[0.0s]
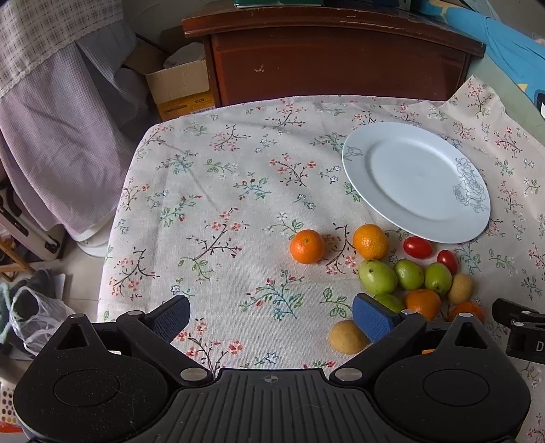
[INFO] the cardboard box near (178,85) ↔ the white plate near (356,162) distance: 38 cm
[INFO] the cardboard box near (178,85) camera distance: 45 cm
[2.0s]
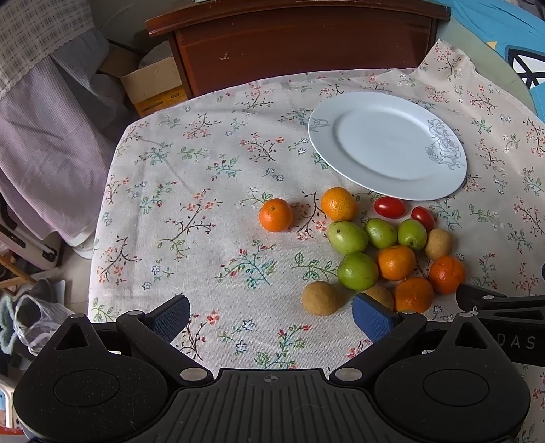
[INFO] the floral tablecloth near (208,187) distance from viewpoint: 28 cm
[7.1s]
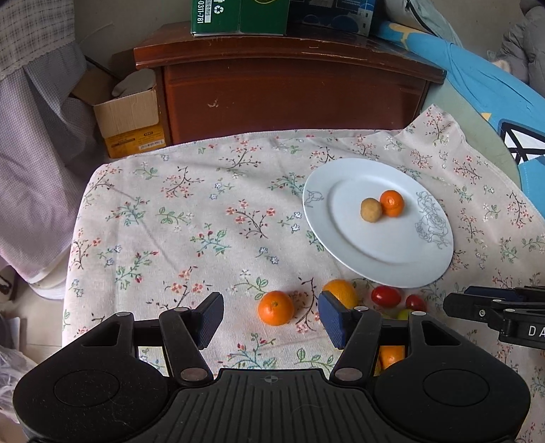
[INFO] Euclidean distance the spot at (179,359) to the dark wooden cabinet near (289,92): 36 cm
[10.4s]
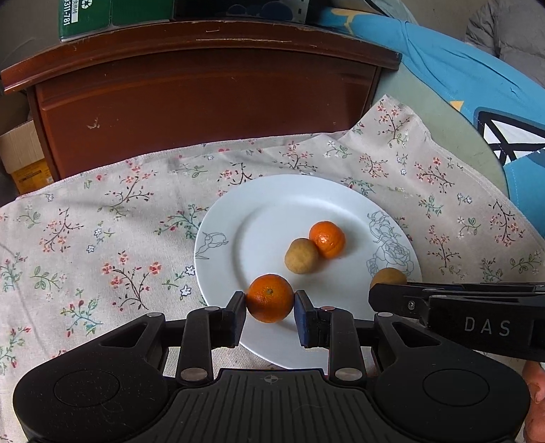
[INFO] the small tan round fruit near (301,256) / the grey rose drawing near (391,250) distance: 10 cm
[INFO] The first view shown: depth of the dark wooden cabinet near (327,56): 33 cm
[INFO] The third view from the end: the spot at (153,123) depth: 36 cm
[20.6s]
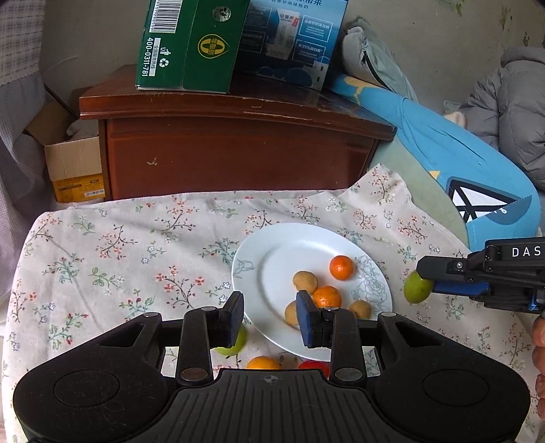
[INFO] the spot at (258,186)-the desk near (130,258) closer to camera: the desk near (130,258)
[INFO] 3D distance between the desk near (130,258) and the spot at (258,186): 23 cm
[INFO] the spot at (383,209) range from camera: 46 cm
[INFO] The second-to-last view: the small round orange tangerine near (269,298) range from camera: 14 cm
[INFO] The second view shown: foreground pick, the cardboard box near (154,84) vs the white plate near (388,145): the white plate
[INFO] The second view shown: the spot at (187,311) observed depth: 13 cm
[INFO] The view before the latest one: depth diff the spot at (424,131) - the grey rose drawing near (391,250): 5 cm
